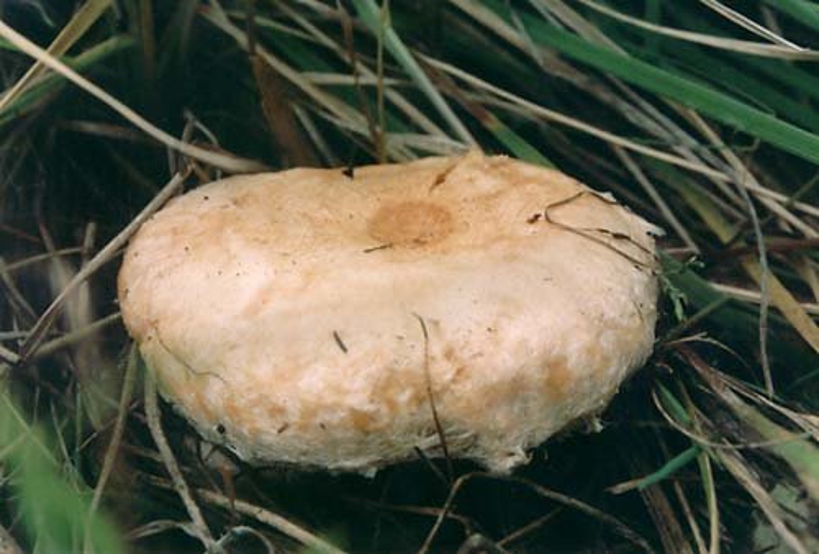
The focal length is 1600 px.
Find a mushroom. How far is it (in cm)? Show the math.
Pixel: (390, 310)
Opposite edges: (125, 320), (656, 295)
Size in the image = sqrt((656 - 125)^2 + (320 - 295)^2) = 532 px
Physical size ≈ 8.3 cm
Distance = focal length * physical size / size in the image = 1600 * 8.3 / 532 = 25.0 cm
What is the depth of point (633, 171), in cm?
31.2
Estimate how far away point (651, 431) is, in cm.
28.8
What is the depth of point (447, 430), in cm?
24.2
